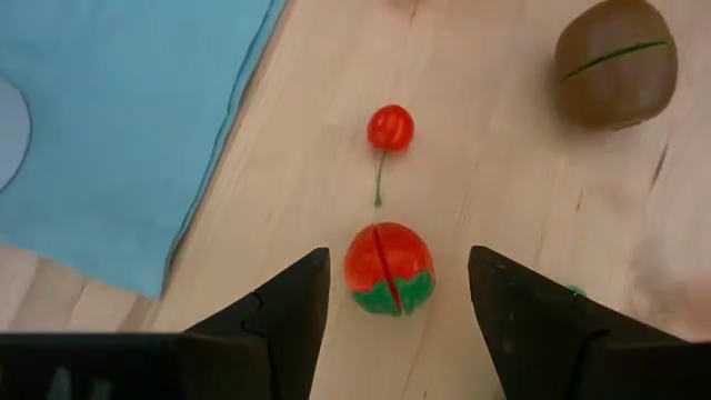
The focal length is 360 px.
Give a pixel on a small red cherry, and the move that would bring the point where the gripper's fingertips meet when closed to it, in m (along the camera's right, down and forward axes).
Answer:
[390, 127], offset (0.007, -0.060, 0.081)

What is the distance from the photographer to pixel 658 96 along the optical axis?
0.547 ft

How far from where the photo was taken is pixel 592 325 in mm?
63

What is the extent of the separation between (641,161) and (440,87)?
0.12m

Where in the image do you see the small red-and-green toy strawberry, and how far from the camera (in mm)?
(388, 268), 158 mm

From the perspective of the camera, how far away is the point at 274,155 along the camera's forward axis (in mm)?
210

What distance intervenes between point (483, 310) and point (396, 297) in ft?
0.26

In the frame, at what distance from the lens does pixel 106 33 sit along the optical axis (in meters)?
0.22

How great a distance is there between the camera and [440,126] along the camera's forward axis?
0.21m

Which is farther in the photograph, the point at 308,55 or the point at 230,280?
the point at 308,55

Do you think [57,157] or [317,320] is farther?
[57,157]

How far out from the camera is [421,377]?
187 millimetres

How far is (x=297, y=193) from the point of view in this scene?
20.6cm

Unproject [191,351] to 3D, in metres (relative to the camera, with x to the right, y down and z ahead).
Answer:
(-0.017, 0.015, 0.036)

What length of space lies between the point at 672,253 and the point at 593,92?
3.92 inches

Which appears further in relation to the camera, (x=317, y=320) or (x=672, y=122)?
(x=672, y=122)

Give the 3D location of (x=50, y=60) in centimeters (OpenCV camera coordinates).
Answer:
(-19.2, -8.9, 22.2)

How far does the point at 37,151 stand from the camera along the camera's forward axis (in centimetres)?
21.1
